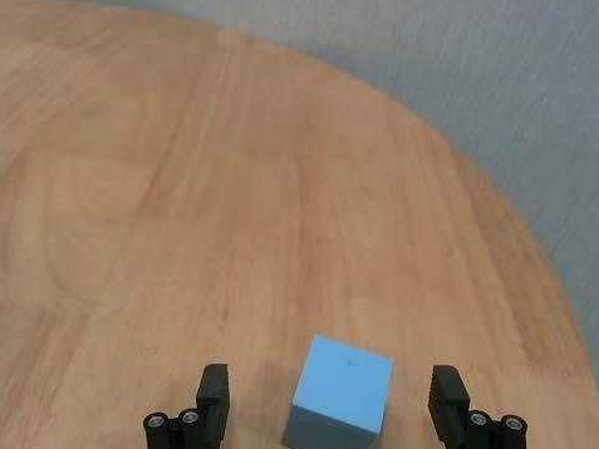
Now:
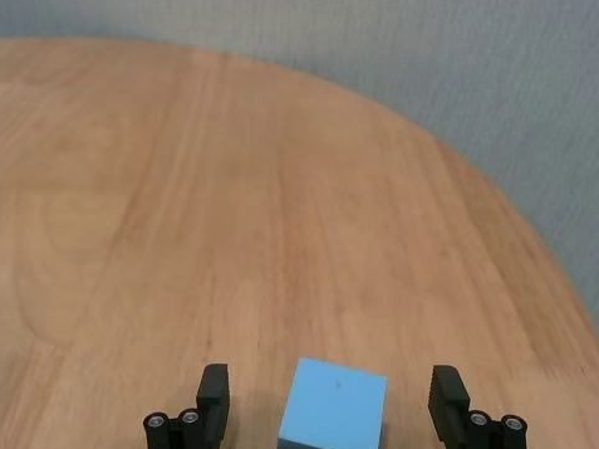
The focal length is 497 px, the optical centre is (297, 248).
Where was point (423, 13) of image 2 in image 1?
[449, 17]
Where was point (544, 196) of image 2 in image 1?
[544, 207]
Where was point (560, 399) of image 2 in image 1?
[545, 396]
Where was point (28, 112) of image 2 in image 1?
[56, 75]
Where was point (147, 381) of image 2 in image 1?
[167, 344]
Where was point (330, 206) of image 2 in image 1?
[345, 197]
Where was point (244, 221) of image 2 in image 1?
[262, 203]
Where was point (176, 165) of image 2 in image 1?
[199, 142]
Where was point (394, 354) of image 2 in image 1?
[397, 341]
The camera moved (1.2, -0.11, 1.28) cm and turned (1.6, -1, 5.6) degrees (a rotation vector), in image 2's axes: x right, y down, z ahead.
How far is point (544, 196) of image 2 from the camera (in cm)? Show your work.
Same point in image 1: (544, 207)
Lens distortion: small
Corrected for the turn = (544, 207) rotated by (-1.6, 1, -5.6) degrees = (550, 196)
Disparity in x = 550 - 544 = 6 px, too small to triangulate
Depth ≈ 47.2 cm
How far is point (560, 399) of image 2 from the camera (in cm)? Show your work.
Same point in image 1: (545, 396)
Lens distortion: small
Corrected for the turn = (545, 396) rotated by (-1.6, 1, -5.6) degrees = (572, 387)
Disparity in x = 572 - 560 = 12 px
Pixels from centre = 572 - 297 = 275 px
Depth = (focal length · move right - pixels from centre · move ahead) / disparity = (497 · 1.2 - 275 · 1.28) / 12 = (596.4 - 352) / 12 = 244.4 / 12 = 20.4 cm
